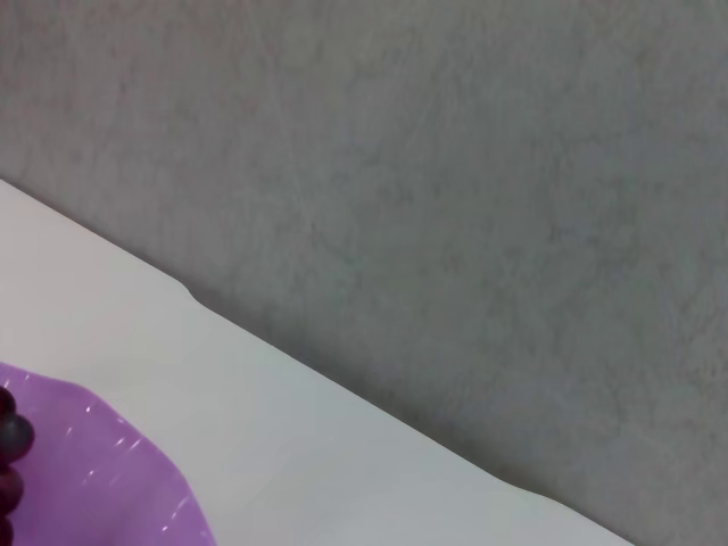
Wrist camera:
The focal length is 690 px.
**Question:** Can you tell me whether the spot at pixel (47,123) or the plate at (104,479) is closer to the camera?
**Answer:** plate at (104,479)

**Question:** How far is the spot at pixel (223,98) beyond the spot at pixel (637,264) as seen from the camera? Answer in cm.
**Answer:** 15.1

**Question:** closest to cam between the spot at pixel (116,197) and the spot at pixel (240,473)?
**Answer:** spot at pixel (240,473)

**Question:** quick check: the spot at pixel (605,383) or the spot at pixel (74,92) closer to cam?
**Answer:** spot at pixel (605,383)

**Question:** What's the as-the-crow-flies distance from the spot at pixel (74,92) to the plate at (104,479)? Answer in cm.
**Answer:** 57.7

**Question:** Checking: how far is the spot at pixel (47,123) from the spot at pixel (605,383)? Answer in cm.
**Answer:** 63.0

**Question:** Compute the norm of the vector from the spot at pixel (240,473) to the spot at pixel (637,264). Answer in cm.
**Answer:** 32.0

